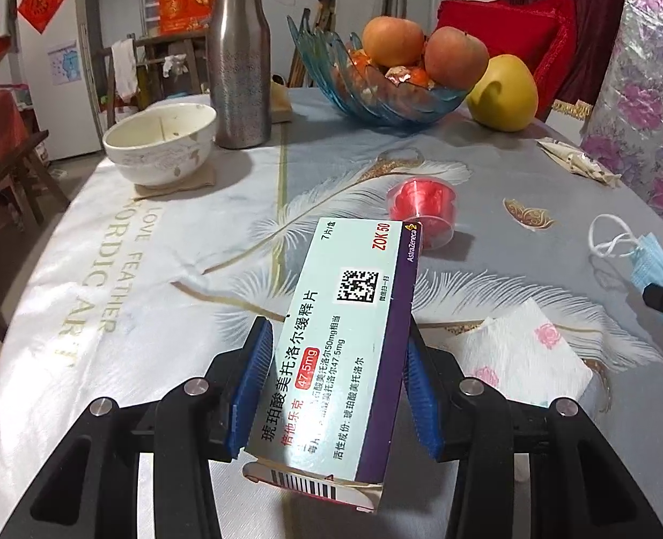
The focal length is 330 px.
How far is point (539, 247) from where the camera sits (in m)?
0.246

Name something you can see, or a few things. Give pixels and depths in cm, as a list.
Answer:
- white bowl (160, 144): 22.5 cm
- long medicine box (340, 354): 10.1 cm
- round worktop (131, 284): 19.6 cm
- small red plastic cup (423, 206): 21.1 cm
- flowered paper napkin (528, 359): 16.7 cm
- crumpled wrapper (576, 160): 36.0 cm

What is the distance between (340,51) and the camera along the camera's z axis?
342 mm

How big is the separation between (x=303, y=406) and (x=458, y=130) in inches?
17.99

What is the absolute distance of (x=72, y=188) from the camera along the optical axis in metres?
1.496

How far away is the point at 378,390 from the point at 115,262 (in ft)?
0.701

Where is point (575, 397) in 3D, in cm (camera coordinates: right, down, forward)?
(14.2, 7.9, 14.4)

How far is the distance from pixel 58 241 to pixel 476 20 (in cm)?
113.4

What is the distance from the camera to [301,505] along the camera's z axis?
4.63 inches

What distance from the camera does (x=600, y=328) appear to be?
0.181m

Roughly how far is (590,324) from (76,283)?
37.9 cm

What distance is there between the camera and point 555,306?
7.87 inches

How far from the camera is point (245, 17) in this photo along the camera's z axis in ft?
0.835

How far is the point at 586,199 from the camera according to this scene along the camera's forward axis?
31.3 cm

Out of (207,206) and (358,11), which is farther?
(358,11)

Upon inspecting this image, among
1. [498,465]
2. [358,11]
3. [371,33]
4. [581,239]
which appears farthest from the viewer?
[358,11]

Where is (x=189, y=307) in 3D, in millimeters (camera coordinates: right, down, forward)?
(-86, 24, 189)

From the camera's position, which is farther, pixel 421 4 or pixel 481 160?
pixel 421 4
